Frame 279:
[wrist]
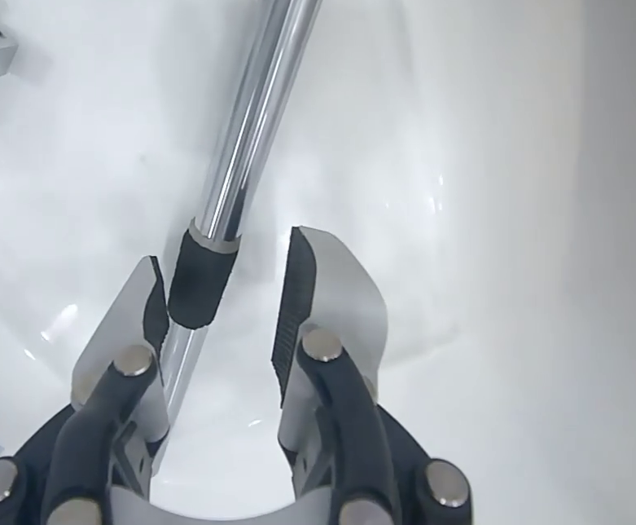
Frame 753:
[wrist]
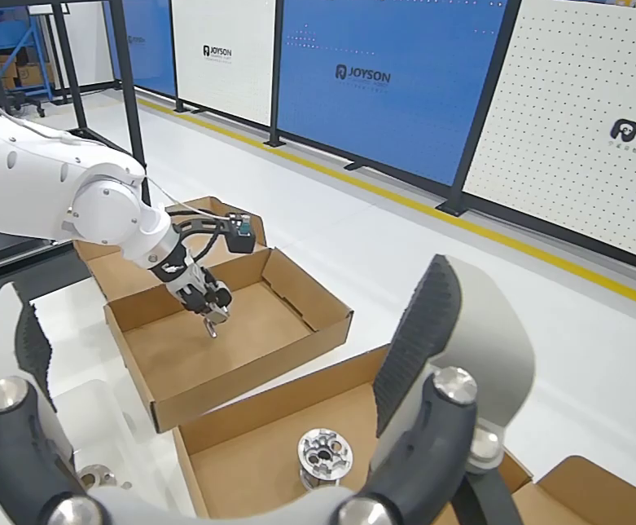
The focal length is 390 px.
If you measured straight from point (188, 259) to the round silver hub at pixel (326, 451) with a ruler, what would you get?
About 28.1 centimetres
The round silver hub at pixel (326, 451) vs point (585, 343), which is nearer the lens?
The round silver hub at pixel (326, 451)
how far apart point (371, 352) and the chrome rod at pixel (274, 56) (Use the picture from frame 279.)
About 7.9 centimetres
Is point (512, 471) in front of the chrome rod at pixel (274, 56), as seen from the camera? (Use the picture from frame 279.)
No
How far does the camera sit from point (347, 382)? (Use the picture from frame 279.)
About 8.1 centimetres
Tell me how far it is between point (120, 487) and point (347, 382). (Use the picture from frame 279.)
About 4.4 centimetres
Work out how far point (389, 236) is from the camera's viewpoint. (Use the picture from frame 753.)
About 169.3 centimetres
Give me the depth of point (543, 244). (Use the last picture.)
About 174.3 centimetres
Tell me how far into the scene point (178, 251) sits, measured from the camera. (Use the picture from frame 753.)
About 49.8 centimetres
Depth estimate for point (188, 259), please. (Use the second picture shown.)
About 51.6 centimetres
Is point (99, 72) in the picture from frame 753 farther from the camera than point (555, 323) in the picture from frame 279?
Yes
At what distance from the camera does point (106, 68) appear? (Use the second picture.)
About 361.9 centimetres
